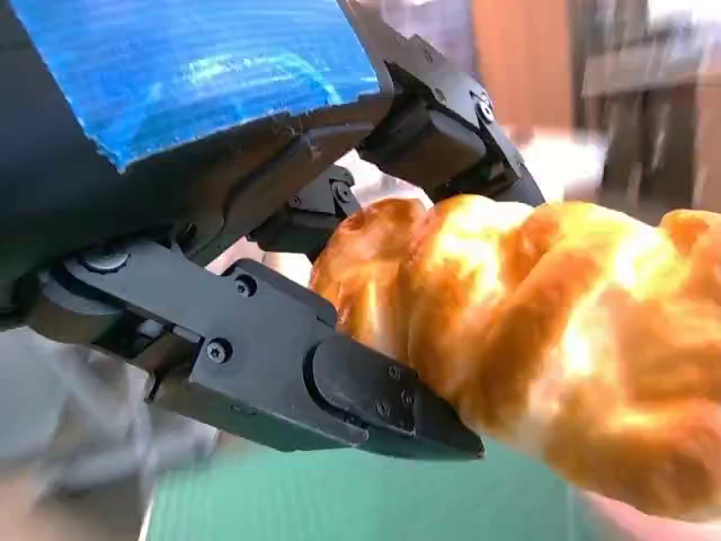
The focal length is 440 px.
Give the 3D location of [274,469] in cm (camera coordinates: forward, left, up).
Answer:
(36.1, 6.9, -16.1)

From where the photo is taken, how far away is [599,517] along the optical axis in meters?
0.26

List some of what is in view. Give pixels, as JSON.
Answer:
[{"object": "bread", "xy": [541, 327]}]

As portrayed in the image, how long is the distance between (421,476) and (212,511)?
0.16 m

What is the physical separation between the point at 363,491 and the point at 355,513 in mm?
19

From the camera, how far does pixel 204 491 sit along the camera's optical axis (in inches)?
14.02

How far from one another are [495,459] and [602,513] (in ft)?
0.24

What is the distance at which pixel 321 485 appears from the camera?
0.33 metres

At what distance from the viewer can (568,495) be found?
0.28 meters

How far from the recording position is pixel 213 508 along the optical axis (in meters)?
0.34

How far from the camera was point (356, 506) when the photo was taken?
1.011 feet

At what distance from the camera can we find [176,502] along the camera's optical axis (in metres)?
0.35

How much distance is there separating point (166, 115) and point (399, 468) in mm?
328

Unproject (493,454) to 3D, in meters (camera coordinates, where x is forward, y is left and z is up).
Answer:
(0.323, -0.099, -0.133)

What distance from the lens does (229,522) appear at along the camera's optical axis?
0.32 metres
